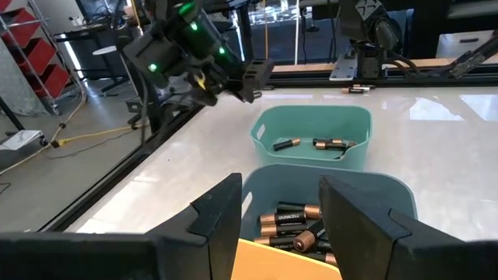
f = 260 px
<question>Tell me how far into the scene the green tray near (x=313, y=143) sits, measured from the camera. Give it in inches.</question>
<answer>Approx. 16.1in.</answer>
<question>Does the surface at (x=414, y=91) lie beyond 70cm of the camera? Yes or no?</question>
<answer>No.</answer>
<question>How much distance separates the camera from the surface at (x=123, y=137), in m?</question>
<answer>Approx. 2.549m.</answer>
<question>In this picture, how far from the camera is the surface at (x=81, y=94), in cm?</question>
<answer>Approx. 381.3cm.</answer>
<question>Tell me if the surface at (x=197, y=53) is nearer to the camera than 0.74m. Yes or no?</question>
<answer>Yes.</answer>
